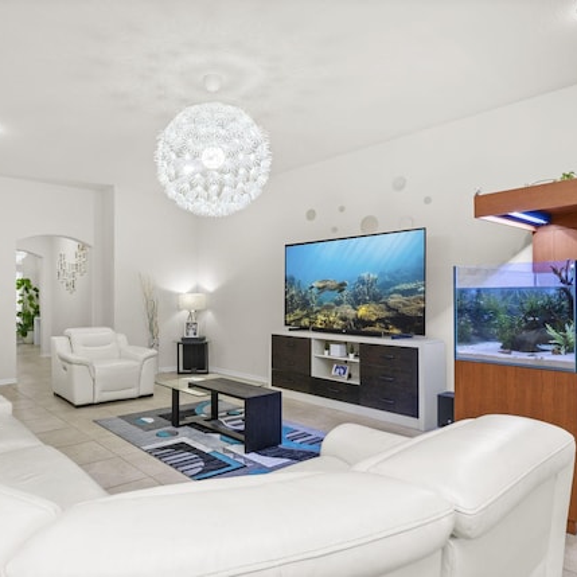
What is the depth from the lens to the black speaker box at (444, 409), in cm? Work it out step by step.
Edge pixels: (445, 390), (445, 426)
Physical span across the line of sight ≈ 30.1 cm
Apparent span = 426 - 390 = 36 px
Focal length ≈ 480 px
Distance from the camera = focal length · physical span / apparent span = 480 · 30.1 / 36 = 401.3 cm
